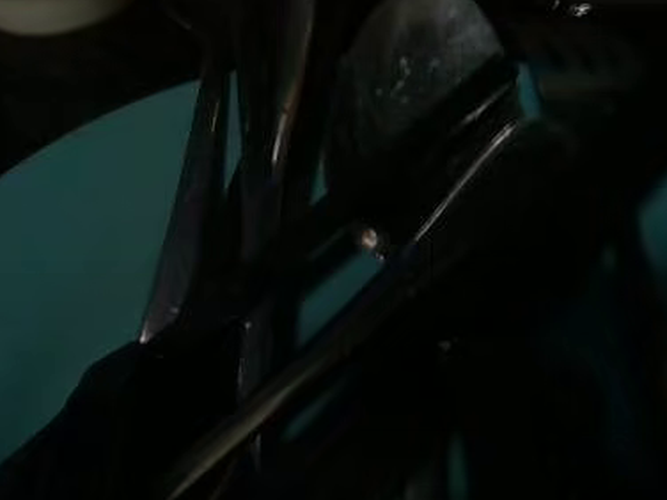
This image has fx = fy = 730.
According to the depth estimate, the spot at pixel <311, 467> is 10.5 centimeters from the camera.
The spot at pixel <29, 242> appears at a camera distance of 14.4 centimeters.
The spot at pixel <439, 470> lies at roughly 10.5 centimeters from the camera.
